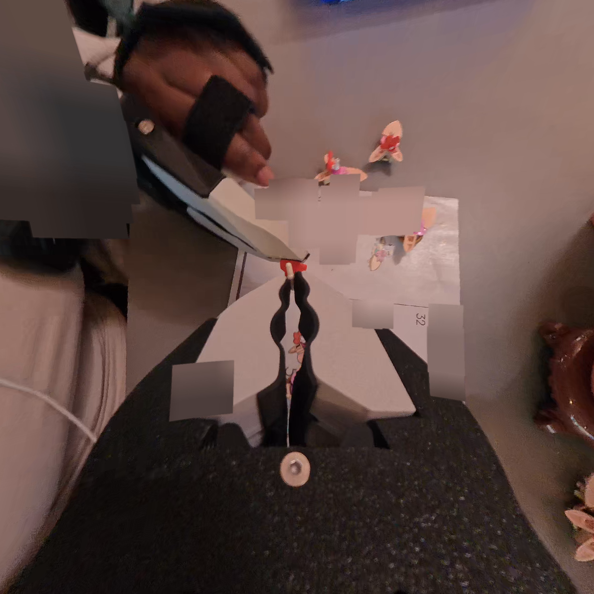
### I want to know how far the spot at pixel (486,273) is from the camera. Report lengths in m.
0.194 meters, roughly.

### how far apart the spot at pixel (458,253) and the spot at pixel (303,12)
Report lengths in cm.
Looks like 31.5 centimeters.

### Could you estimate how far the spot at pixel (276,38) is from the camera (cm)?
Roughly 26.9 centimeters.

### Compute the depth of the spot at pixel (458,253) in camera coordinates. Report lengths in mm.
Somewhere near 199 millimeters.

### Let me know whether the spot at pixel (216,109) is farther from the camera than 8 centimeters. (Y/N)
Y

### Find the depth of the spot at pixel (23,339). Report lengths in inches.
Maybe 5.5 inches.

